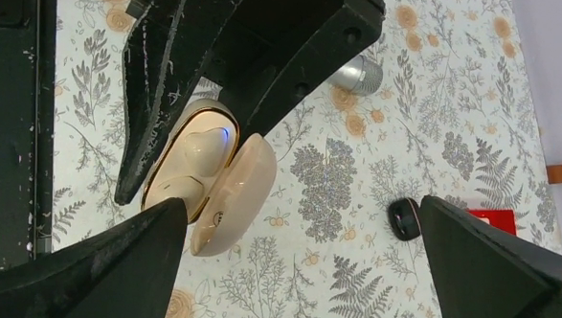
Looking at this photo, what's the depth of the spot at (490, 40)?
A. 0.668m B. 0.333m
A

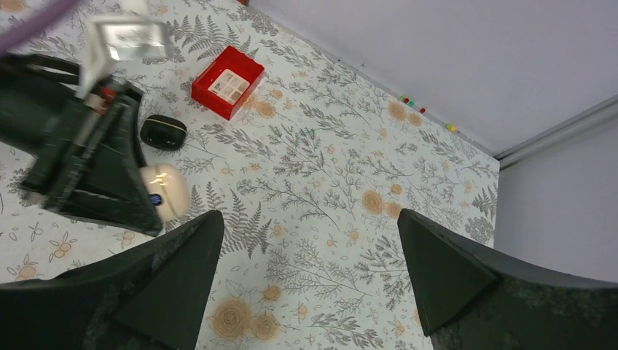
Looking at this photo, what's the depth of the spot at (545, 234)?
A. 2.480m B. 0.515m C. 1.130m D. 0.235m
B

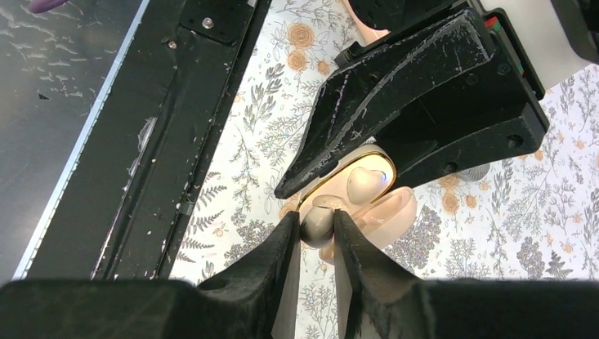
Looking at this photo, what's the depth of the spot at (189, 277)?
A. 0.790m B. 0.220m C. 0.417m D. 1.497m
C

